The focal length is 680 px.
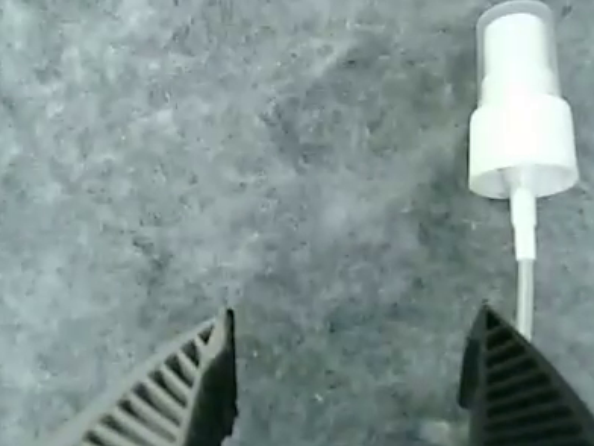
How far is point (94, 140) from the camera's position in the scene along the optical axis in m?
0.146

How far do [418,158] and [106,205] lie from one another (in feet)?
0.218

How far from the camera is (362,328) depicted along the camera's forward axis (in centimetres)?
13.8

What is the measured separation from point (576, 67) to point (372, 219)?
0.058 metres

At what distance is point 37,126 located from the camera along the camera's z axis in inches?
5.79

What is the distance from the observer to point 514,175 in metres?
0.131

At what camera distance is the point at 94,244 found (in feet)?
0.463

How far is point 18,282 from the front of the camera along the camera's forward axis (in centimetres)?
13.9

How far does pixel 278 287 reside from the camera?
0.139 metres

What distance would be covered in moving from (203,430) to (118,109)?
0.075m

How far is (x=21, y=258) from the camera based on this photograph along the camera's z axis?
0.140m

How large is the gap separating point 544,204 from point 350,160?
42 millimetres

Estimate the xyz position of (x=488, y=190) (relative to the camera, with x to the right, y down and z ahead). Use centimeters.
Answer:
(3.9, -0.7, 13.8)

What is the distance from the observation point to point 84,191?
144mm

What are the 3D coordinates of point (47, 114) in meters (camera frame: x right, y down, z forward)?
(-0.053, -0.023, 0.148)

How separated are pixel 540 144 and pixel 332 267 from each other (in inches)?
1.84

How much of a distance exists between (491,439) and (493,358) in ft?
0.066

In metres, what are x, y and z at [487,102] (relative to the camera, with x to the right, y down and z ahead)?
(0.038, -0.024, 0.138)
